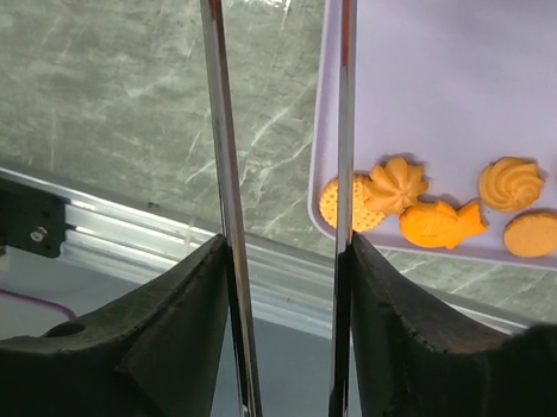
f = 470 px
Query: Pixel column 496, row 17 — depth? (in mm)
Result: 243 millimetres
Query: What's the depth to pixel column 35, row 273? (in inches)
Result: 17.9 inches
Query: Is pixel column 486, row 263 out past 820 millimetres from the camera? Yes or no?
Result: No
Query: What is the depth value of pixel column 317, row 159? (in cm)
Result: 31.6 centimetres
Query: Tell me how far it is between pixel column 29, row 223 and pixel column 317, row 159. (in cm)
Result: 25.4 centimetres
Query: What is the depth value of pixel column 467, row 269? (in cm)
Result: 36.6 centimetres
